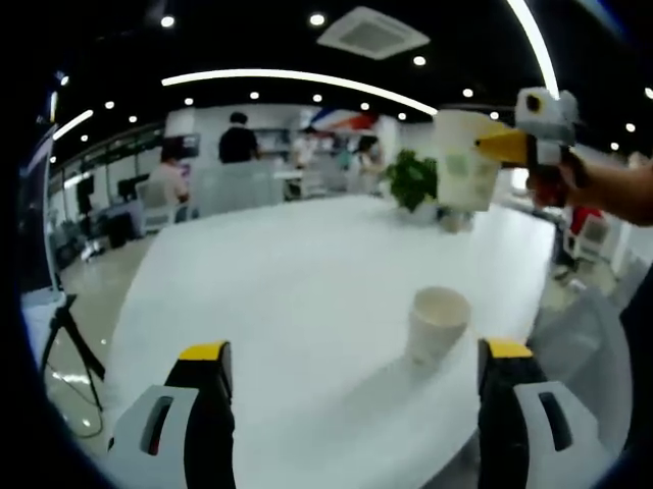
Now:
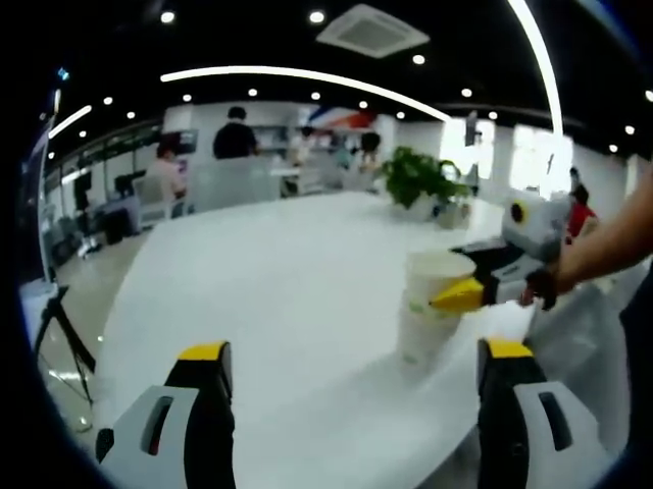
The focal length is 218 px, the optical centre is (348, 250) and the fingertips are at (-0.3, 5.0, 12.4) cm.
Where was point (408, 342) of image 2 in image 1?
[417, 345]
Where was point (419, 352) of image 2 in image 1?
[426, 354]
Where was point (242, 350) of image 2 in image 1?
[244, 353]
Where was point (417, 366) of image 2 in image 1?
[424, 367]
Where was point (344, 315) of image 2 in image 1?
[351, 319]
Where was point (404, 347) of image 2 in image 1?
[412, 351]
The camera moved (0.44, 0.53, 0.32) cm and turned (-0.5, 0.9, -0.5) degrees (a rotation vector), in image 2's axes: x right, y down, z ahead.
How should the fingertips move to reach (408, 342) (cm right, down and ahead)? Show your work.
In image 1: (417, 345)
Lens distortion: small
With the camera's turn undone = (417, 345) rotated by (0.5, -0.9, 0.5) degrees = (412, 343)
Shift in x = 412 - 408 = 4 px, too small to triangulate
Estimated depth ≈ 22.0 cm
Right of the camera ≈ 6.7 cm
Down from the camera ≈ 10.2 cm
From the fingertips = (right, down, depth) - fingertips = (6.7, 10.2, 22.0) - (-0.3, 5.0, 12.4) = (7.0, 5.2, 9.6) cm
Would the fingertips close on that exact spot? no
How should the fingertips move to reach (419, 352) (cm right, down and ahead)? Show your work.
In image 1: (426, 354)
Lens distortion: too large to triangulate
Estimated depth ≈ 21.5 cm
Right of the camera ≈ 7.9 cm
Down from the camera ≈ 11.4 cm
From the fingertips = (right, down, depth) - fingertips = (7.9, 11.4, 21.5) - (-0.3, 5.0, 12.4) = (8.2, 6.4, 9.1) cm
Would the fingertips close on that exact spot? no
